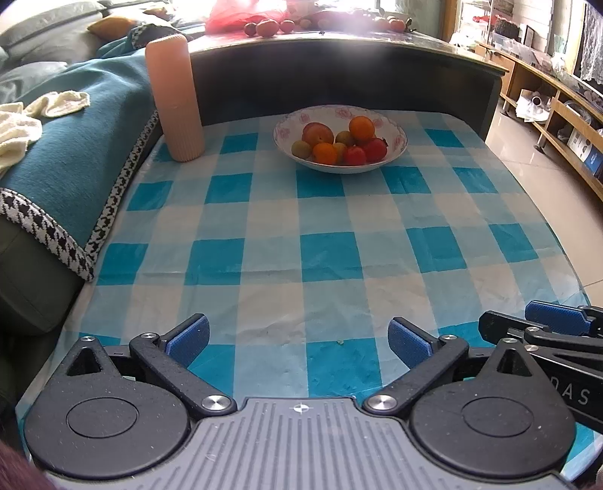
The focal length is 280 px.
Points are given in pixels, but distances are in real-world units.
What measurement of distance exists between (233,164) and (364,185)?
18.2 centimetres

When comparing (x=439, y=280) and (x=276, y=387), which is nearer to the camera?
(x=276, y=387)

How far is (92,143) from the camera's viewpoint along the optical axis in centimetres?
24.6

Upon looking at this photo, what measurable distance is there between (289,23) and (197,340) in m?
0.56

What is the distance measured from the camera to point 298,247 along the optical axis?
278mm

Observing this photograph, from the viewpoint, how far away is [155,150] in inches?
15.91

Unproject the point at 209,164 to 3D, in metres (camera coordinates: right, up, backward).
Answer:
(-0.132, 0.130, -0.376)

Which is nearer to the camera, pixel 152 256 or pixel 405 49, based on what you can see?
pixel 152 256

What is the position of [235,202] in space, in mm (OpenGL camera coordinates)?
(-78, 62, -322)

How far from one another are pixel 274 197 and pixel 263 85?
8.95 inches

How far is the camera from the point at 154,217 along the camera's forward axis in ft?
1.01

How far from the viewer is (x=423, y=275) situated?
250 mm

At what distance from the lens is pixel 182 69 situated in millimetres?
282

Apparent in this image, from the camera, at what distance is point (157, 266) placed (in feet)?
0.87

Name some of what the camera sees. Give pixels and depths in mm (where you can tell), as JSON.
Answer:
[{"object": "cream rag", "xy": [22, 124]}, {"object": "sofa", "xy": [34, 264]}, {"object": "white flowered bowl", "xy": [397, 130], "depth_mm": 362}, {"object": "teal throw", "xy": [75, 150], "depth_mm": 219}, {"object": "dark counter", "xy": [339, 71], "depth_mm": 387}, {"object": "ribbed pink cylinder", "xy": [175, 98], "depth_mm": 302}]

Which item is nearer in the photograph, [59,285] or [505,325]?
[505,325]

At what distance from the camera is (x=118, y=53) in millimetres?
526

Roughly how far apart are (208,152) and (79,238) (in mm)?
238
